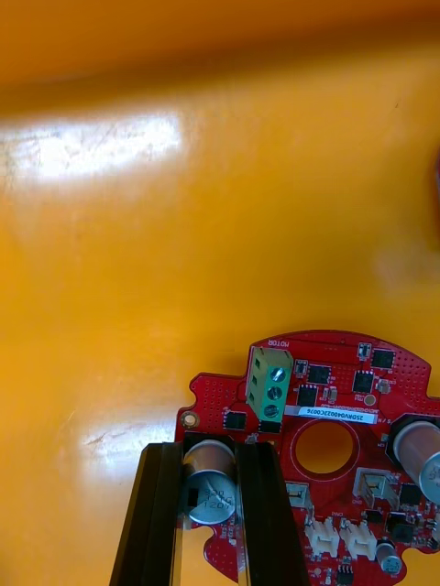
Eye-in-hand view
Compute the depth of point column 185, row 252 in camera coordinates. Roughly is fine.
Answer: 12 centimetres
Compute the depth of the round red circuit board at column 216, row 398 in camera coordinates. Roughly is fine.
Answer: 11 centimetres
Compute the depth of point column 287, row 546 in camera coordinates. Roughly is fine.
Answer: 7 centimetres
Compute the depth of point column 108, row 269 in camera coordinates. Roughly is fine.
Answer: 12 centimetres
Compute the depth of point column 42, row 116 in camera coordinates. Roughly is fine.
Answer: 11 centimetres
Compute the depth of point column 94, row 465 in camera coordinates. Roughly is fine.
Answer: 14 centimetres
